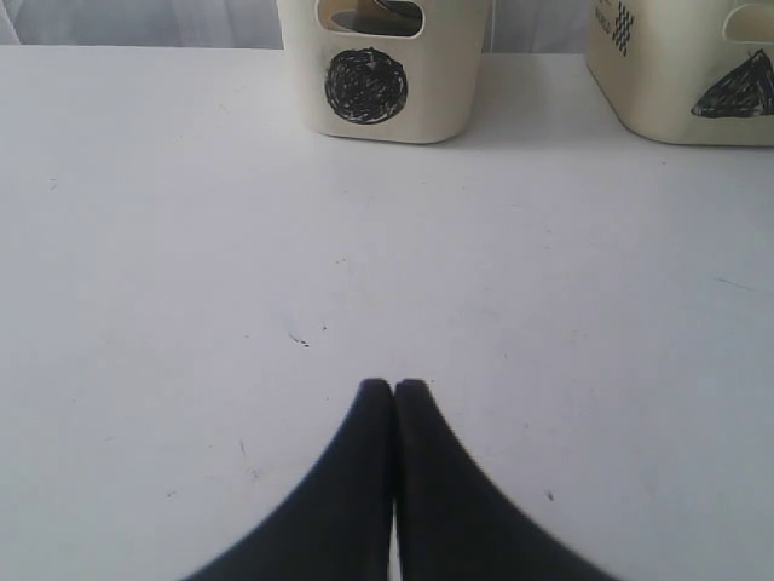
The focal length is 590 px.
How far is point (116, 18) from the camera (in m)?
0.723
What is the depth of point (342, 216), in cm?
42.5
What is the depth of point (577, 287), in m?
0.369
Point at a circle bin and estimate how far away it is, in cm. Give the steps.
Location: (385, 69)
Opposite edges: (293, 71), (477, 71)
Apparent size = 477 − 293 = 184 px
Actual size ≈ 14.7 cm
Depth = focal length × actual size ÷ apparent size = 590 × 14.7 ÷ 184 = 47.1 cm
